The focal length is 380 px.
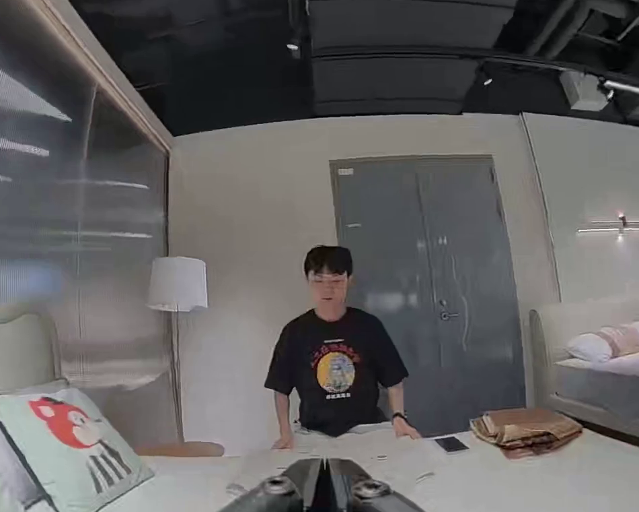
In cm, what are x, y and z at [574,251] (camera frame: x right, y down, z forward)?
(230.6, -9.8, 297.7)

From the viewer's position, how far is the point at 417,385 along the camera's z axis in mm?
2784

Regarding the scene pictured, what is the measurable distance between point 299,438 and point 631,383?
1890mm

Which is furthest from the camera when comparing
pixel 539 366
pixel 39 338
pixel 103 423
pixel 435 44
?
pixel 539 366

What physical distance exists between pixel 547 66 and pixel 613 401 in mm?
2484

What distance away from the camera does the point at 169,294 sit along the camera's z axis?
2131 millimetres

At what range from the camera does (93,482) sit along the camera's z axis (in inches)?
29.93

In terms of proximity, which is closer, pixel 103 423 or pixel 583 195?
pixel 103 423

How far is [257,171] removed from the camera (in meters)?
3.158

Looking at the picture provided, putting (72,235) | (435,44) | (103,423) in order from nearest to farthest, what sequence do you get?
(103,423) < (72,235) < (435,44)

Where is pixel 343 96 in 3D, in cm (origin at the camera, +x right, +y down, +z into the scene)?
(18.9, -132.6, 301.9)

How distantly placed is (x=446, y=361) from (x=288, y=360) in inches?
68.31

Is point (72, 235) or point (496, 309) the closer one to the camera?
point (72, 235)

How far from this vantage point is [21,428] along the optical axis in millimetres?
720

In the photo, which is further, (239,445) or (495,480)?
(239,445)

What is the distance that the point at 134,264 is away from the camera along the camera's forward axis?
242.0cm

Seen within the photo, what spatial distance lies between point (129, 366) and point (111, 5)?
2.792 m

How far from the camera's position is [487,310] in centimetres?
290.1

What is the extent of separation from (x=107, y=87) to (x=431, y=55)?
87.09 inches

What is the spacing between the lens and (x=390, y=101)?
3.110 m

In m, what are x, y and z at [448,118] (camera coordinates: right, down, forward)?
(1.161, -1.273, 3.247)

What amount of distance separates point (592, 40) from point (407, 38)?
2734mm

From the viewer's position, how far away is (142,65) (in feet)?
10.917
